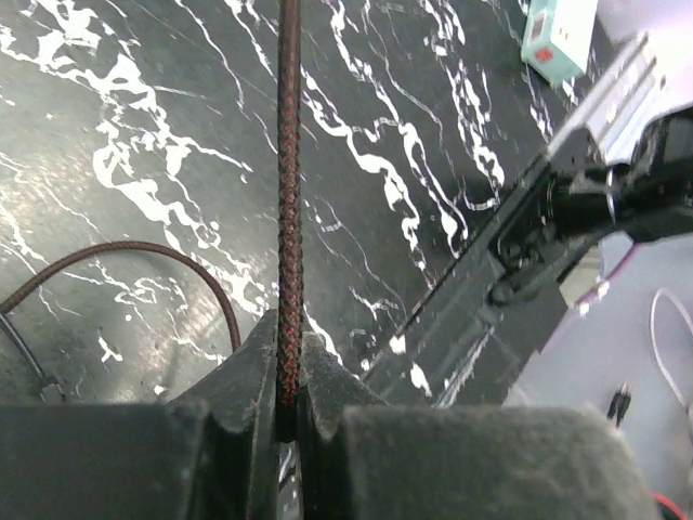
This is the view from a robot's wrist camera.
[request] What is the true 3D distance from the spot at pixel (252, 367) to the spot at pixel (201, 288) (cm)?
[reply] approx. 18.3 cm
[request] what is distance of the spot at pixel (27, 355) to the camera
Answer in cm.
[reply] approx. 21.1 cm
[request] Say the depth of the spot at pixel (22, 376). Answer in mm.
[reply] approx. 209 mm
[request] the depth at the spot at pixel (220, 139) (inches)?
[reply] approx. 11.0 in
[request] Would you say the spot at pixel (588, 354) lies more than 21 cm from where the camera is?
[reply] yes
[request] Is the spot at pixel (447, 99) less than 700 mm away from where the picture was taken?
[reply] yes
